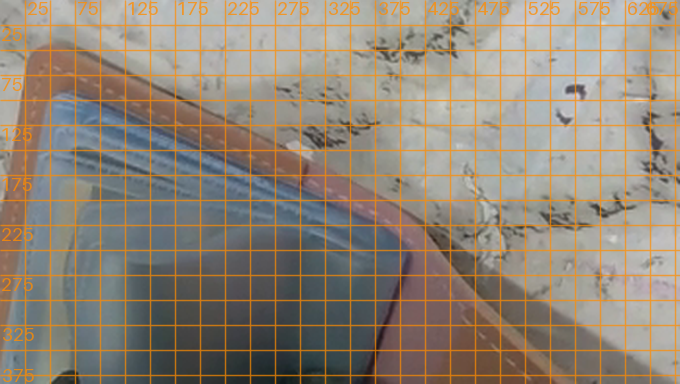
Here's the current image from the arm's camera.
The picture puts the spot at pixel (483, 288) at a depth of 141 millimetres.
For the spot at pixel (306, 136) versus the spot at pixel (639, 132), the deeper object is the spot at pixel (306, 136).
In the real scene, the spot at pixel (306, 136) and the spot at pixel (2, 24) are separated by 71 millimetres, point to point.
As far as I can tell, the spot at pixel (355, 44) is 141 millimetres from the camera.
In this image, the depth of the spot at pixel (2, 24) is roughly 170 millimetres.
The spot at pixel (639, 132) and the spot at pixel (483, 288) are 34 millimetres apart.
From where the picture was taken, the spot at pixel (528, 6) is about 129 millimetres away.
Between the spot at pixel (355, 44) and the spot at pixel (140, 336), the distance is 58 millimetres.
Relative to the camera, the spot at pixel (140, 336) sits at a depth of 124 millimetres.
